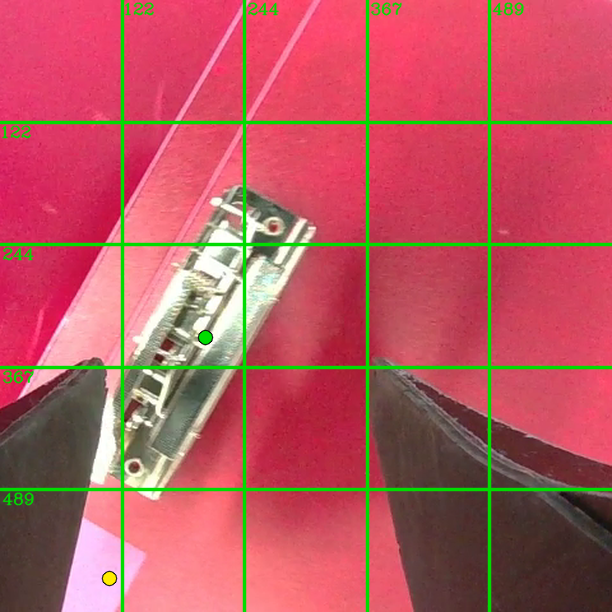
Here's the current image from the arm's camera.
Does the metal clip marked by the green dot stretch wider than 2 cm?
Yep

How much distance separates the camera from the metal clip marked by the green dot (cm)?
Approx. 17.2 cm

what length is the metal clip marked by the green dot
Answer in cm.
Approx. 10.0 cm

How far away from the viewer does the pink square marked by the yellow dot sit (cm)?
Approx. 17.8 cm

